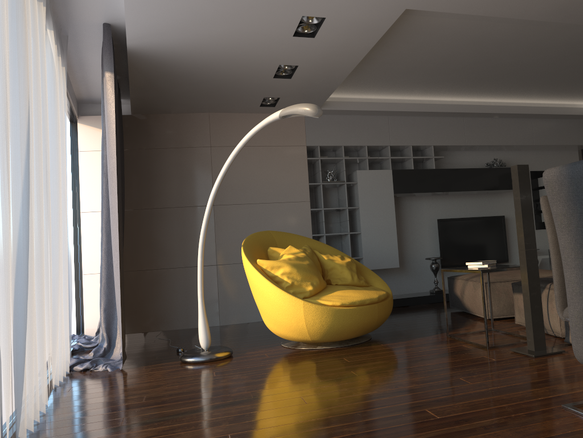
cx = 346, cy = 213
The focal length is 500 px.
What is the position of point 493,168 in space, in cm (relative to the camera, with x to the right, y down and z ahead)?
(207, -64, 706)

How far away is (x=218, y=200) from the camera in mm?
5884

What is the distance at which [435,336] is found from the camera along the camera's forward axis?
13.8ft

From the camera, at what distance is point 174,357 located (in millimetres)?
4076

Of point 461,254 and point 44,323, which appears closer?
point 44,323

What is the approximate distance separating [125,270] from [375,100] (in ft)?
12.0

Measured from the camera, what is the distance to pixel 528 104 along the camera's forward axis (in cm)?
723

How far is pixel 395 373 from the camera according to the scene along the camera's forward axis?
3062mm

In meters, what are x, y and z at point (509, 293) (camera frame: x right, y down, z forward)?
(1.55, 0.76, 4.76)

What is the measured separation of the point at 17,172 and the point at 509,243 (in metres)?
6.55

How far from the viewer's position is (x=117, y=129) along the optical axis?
164 inches

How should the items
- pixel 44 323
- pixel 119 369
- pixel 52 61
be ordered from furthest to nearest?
pixel 119 369 → pixel 52 61 → pixel 44 323

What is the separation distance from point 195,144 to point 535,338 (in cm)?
429

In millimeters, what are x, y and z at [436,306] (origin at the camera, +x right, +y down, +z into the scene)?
(1106, 1139, 6174)

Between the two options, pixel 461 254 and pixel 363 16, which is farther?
pixel 461 254

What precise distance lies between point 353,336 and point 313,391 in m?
1.22

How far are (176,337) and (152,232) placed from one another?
1304mm

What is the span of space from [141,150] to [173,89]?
1.10 metres

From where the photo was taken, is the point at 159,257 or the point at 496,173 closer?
the point at 159,257

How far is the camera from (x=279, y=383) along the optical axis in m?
3.02

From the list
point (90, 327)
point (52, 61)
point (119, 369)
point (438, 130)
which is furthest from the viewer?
point (438, 130)

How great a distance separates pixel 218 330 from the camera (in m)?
5.42

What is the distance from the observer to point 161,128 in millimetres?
5846
